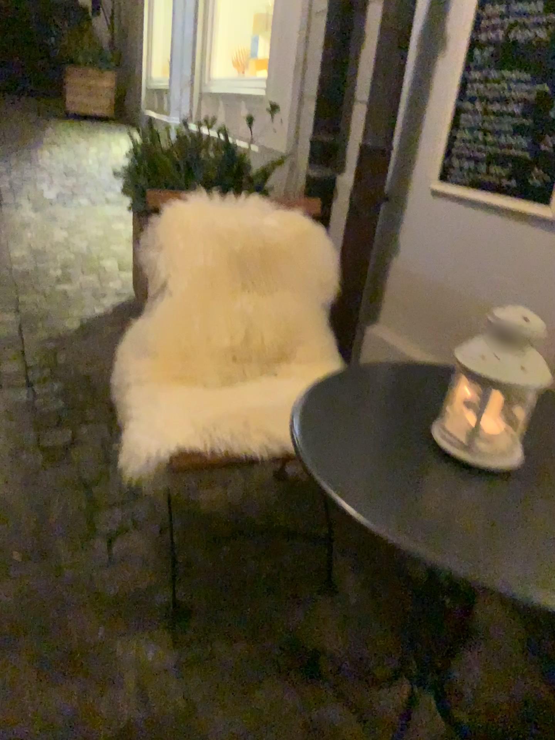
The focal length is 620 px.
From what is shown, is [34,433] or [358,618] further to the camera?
[34,433]

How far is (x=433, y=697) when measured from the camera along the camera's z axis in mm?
1222

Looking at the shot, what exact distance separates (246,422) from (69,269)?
2198 mm

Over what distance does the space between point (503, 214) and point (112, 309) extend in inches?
68.1

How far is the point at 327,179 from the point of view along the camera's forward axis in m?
2.34

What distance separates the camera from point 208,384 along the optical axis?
4.96 ft

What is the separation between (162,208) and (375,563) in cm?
105

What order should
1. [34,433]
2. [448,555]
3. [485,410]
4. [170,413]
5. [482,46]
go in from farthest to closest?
[34,433] > [482,46] > [170,413] > [485,410] > [448,555]

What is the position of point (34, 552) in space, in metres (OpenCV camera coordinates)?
(-0.61, 0.48, 1.55)

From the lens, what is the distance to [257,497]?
1774mm

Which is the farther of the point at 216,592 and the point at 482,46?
the point at 482,46

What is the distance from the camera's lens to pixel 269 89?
3041 millimetres

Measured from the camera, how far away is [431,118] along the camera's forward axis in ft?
6.26

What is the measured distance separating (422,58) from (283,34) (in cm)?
114

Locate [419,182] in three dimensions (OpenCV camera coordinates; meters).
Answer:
(0.46, -0.58, 1.97)

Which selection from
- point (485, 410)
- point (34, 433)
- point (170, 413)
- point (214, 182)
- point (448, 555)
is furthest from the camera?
point (214, 182)

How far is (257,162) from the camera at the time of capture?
253cm

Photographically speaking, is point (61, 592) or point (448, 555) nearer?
point (448, 555)

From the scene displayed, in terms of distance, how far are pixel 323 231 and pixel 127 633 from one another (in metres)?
1.47

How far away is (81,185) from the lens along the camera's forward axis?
449 cm

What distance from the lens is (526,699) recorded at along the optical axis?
4.21 feet

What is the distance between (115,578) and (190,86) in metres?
4.11

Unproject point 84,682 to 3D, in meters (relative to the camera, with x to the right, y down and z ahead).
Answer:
(-0.40, 0.66, 1.27)
